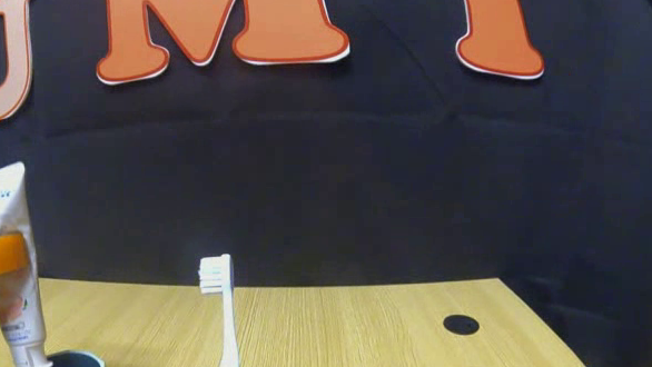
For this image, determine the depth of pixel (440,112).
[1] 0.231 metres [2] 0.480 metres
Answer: [2]
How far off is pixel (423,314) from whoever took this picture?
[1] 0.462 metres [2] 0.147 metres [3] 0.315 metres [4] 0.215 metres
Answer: [1]
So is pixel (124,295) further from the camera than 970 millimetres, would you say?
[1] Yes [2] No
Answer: [2]
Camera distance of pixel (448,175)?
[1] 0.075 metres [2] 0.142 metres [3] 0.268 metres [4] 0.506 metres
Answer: [4]
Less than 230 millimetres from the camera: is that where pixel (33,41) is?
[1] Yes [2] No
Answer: [2]
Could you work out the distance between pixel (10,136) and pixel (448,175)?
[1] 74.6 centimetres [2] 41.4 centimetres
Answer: [1]
